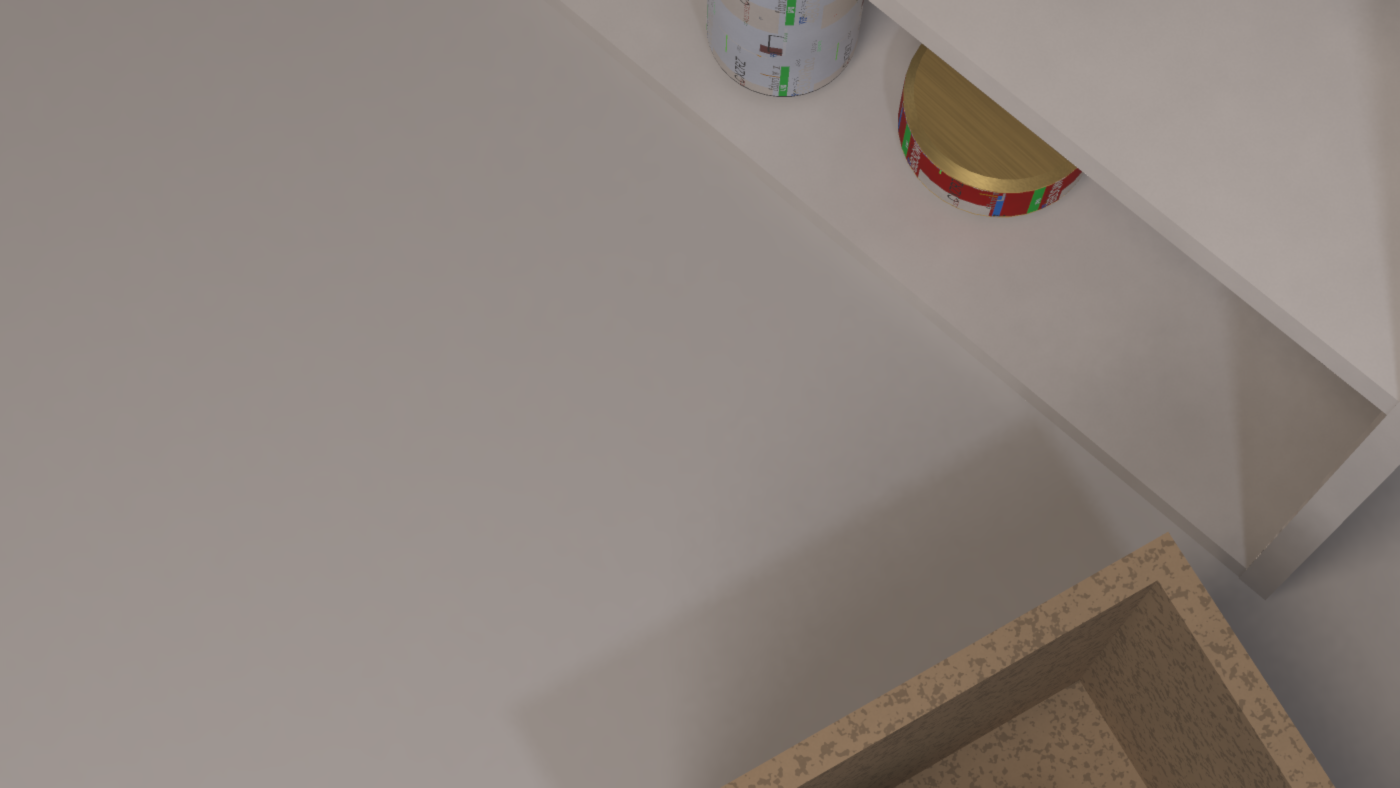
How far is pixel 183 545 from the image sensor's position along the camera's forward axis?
0.993 metres

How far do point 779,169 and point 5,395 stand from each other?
0.339 meters

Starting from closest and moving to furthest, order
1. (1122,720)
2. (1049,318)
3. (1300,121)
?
1. (1300,121)
2. (1122,720)
3. (1049,318)

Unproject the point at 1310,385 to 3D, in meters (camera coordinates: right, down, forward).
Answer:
(0.254, -0.004, 1.005)

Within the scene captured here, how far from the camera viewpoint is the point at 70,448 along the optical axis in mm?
1006

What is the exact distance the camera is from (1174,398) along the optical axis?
1003 millimetres

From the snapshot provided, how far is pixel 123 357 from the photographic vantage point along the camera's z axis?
101.9 centimetres

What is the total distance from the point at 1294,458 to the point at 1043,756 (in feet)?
0.532

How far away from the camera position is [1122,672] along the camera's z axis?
2.995 ft

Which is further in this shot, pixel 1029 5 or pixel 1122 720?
pixel 1122 720

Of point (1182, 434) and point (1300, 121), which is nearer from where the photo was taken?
point (1300, 121)

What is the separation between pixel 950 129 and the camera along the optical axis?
1.002 metres

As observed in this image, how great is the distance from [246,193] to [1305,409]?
0.458 meters

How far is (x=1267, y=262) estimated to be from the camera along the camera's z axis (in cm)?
78.8

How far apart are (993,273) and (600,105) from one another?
0.187 metres

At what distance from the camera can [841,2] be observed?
3.189 ft

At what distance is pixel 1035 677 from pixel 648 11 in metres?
0.353

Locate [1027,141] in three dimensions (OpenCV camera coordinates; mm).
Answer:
(135, -104, 1000)

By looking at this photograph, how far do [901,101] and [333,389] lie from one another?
10.54 inches

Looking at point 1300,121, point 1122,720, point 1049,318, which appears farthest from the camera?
point 1049,318

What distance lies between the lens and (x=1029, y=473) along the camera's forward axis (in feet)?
3.302

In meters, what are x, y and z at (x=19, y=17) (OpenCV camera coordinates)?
(-0.300, -0.166, 1.068)

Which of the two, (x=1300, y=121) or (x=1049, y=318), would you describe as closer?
(x=1300, y=121)
